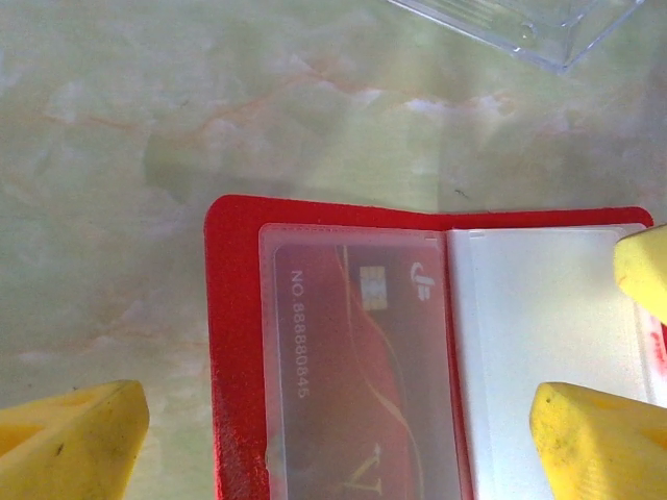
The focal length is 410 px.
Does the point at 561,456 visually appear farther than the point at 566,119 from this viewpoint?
No

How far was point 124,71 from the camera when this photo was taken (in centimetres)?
11.5

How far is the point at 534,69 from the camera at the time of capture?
0.151 meters

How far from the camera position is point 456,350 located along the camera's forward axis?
12.2cm

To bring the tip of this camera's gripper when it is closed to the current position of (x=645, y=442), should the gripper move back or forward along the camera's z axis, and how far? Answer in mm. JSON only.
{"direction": "back", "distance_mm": 31}

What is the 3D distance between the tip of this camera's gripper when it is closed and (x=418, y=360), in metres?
0.031

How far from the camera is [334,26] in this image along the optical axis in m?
0.133

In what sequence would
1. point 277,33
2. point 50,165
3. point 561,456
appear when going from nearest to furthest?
point 561,456 < point 50,165 < point 277,33

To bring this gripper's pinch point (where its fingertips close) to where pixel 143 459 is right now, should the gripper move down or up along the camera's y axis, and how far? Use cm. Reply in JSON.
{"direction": "down", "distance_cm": 2.3}

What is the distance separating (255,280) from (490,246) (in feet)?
0.247

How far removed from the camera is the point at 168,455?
103 mm

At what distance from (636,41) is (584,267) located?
0.338ft

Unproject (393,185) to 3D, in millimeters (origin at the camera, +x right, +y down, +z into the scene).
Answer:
(19, -20, 129)

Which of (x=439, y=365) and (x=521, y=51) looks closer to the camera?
(x=439, y=365)

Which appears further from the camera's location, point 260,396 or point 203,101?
point 203,101

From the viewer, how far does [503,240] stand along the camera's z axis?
132mm

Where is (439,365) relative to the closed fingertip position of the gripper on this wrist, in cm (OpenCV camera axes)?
(3.0, 0.4, 2.3)

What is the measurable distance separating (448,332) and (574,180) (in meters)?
0.077

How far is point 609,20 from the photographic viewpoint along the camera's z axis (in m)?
0.164

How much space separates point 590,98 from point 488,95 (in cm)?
4.5

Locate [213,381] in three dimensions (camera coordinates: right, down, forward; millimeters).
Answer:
(-29, 32, 98)

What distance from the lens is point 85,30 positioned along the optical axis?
11.4cm

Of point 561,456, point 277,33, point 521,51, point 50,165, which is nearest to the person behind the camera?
point 561,456

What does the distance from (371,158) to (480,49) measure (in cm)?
6.2

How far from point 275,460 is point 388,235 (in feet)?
0.217

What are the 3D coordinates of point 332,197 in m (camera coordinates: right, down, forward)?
(0.000, -0.016, 0.124)

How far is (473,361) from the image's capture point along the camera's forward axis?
0.407ft
